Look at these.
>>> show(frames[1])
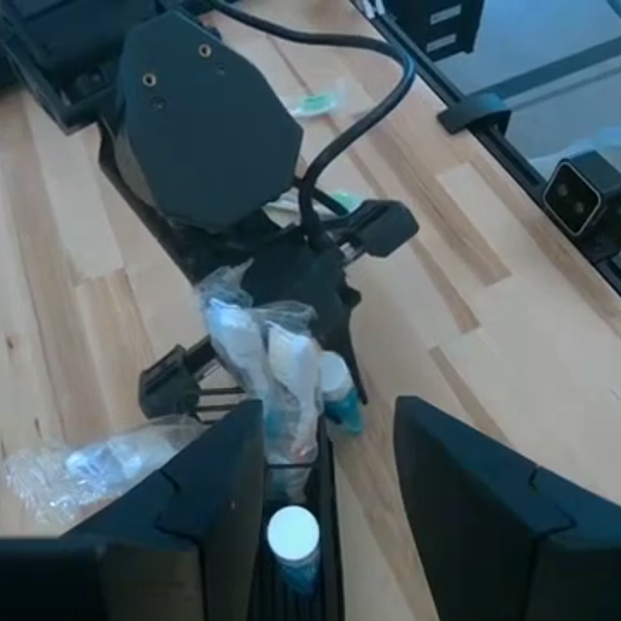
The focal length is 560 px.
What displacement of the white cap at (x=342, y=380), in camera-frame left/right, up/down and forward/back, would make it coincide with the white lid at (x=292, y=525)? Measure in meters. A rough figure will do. 0.03 m left, then 0.05 m down, then 0.07 m back
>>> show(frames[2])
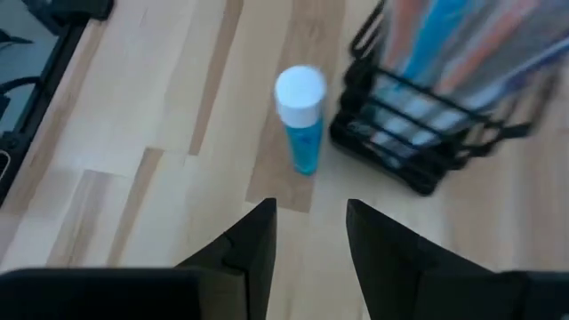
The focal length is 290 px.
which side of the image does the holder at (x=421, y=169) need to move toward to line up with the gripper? left
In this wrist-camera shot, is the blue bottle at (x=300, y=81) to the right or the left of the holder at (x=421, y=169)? left
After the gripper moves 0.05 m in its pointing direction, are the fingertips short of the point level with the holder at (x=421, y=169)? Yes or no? yes
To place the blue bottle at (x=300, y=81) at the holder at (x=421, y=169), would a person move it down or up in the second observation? down
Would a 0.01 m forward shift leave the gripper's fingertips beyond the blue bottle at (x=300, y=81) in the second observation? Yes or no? no
